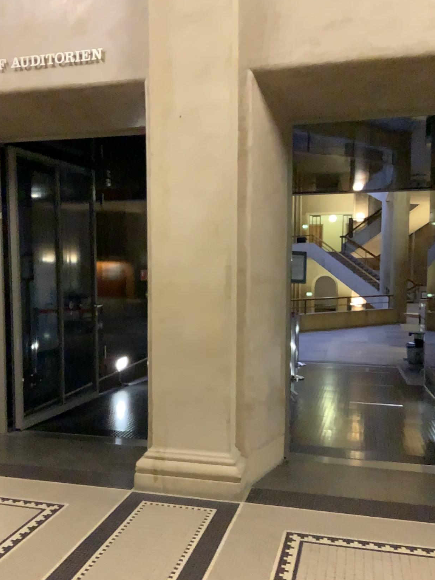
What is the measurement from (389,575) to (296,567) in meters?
0.43

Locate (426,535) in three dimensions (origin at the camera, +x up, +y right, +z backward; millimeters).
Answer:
(-1326, 1128, -3069)

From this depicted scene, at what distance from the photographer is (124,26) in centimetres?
388

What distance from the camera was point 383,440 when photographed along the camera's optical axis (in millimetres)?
4623

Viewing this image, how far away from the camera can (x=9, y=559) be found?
9.10 ft

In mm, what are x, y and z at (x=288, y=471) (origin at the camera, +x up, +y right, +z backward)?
(-1281, 499, -3988)

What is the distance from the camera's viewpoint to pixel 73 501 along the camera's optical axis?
11.4ft

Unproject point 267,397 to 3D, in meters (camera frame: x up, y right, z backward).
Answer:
(-0.76, 0.35, -4.02)

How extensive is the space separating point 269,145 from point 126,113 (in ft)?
3.62

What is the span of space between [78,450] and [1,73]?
289 cm

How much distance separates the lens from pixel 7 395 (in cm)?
491

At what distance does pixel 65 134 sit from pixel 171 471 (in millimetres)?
2747

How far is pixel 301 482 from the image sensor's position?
3.79 m

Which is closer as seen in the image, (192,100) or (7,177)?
(192,100)

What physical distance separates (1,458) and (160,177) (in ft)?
7.90

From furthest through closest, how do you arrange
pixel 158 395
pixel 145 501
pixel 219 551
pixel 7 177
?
pixel 7 177 > pixel 158 395 > pixel 145 501 > pixel 219 551

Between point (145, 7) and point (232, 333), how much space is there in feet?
7.40

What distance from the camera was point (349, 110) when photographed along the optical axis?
3945 mm

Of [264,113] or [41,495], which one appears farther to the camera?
[264,113]

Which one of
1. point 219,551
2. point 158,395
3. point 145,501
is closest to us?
point 219,551

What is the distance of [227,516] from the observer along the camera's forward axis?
10.7 ft

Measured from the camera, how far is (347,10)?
351 cm
